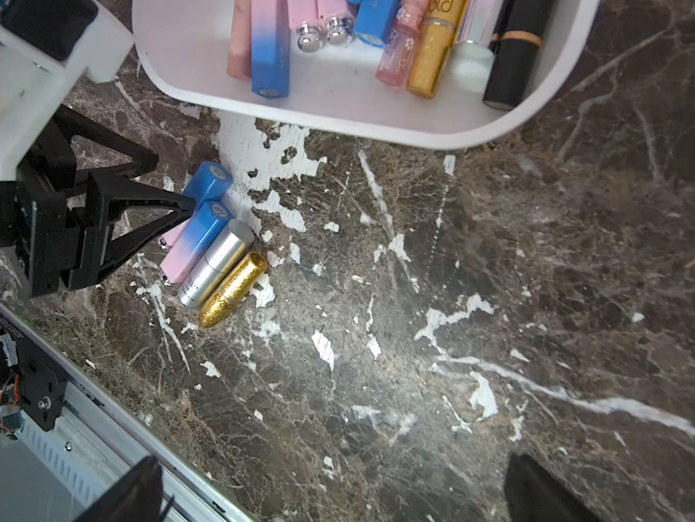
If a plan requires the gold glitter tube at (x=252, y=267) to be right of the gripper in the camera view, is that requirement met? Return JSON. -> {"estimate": "no"}
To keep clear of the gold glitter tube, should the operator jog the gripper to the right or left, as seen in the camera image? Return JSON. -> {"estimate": "right"}
